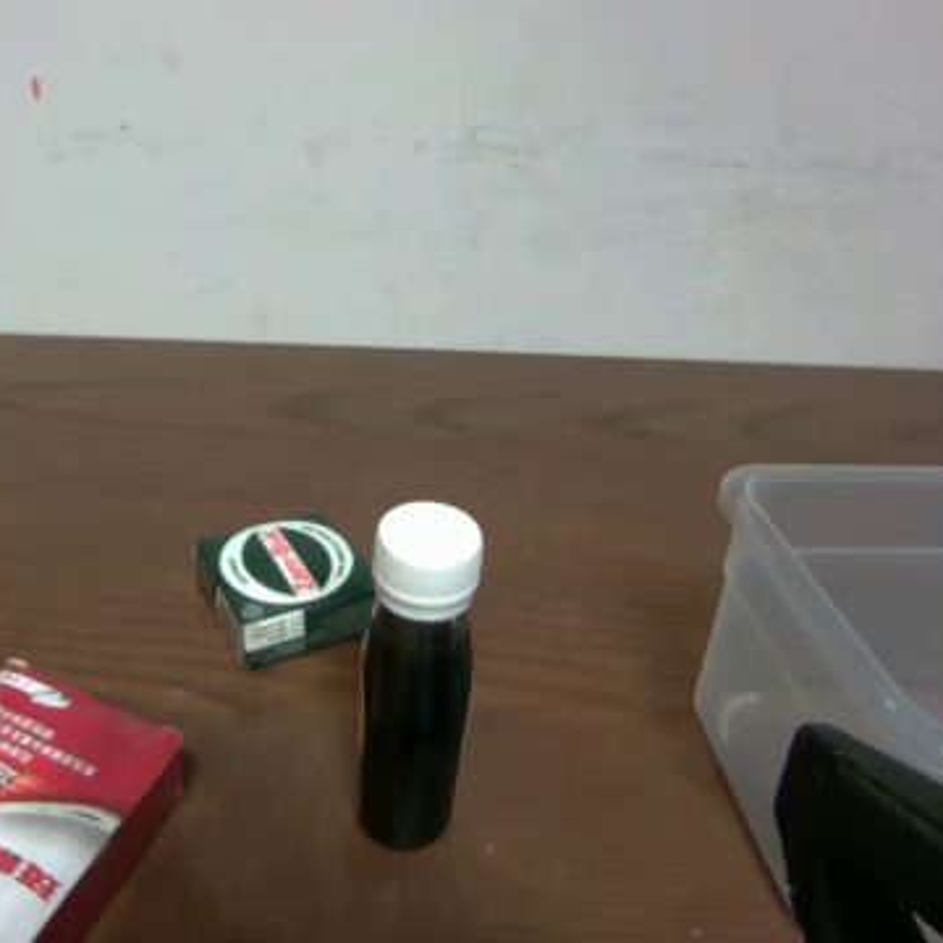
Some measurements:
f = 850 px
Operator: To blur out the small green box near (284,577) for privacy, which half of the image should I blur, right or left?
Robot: left
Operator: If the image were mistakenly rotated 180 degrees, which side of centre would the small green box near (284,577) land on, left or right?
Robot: right
